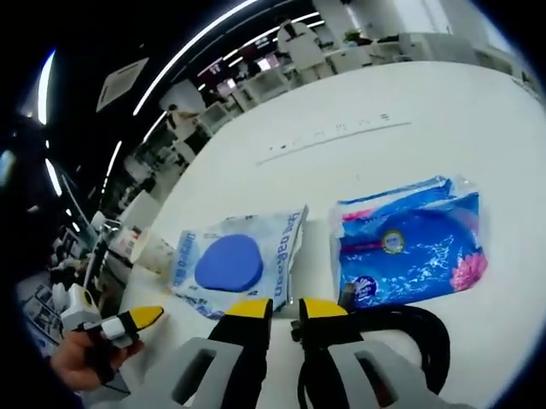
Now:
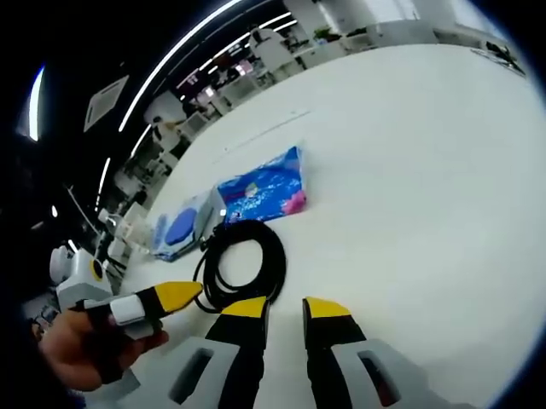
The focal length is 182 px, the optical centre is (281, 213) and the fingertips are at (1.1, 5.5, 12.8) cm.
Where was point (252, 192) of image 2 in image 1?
[395, 245]
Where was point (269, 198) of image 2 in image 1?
[425, 263]
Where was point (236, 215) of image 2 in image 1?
[368, 284]
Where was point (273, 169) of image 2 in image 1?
[429, 215]
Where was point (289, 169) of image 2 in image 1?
[456, 220]
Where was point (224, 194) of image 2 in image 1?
[347, 243]
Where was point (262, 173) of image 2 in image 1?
[409, 217]
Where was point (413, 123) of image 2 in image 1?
out of view
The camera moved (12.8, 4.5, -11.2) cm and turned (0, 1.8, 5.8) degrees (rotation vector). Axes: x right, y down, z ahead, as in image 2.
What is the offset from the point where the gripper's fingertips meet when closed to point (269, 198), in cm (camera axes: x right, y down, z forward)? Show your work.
Same point in image 1: (425, 263)
Lens distortion: too large to triangulate
Estimated depth ≈ 22.0 cm
Right of the camera = (x - centre x) * depth / focal length = (269 - 281) * 22.0 / 182 = -1.5 cm
Down from the camera = (y - centre y) * depth / focal length = (198 - 213) * 22.0 / 182 = -1.8 cm
Offset = (right, down, depth) - fingertips = (-1.5, -1.8, 22.0) - (1.1, 5.5, 12.8) = (-2.6, -7.3, 9.2) cm
Between the fingers? no
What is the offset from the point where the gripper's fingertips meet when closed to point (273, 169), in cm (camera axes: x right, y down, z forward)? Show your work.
Same point in image 1: (429, 215)
Lens distortion: too large to triangulate
Estimated depth ≈ 23.0 cm
Right of the camera = (x - centre x) * depth / focal length = (273 - 281) * 23.0 / 182 = -1.0 cm
Down from the camera = (y - centre y) * depth / focal length = (169 - 213) * 23.0 / 182 = -5.6 cm
Offset = (right, down, depth) - fingertips = (-1.0, -5.6, 23.0) - (1.1, 5.5, 12.8) = (-2.1, -11.1, 10.2) cm
Between the fingers? no
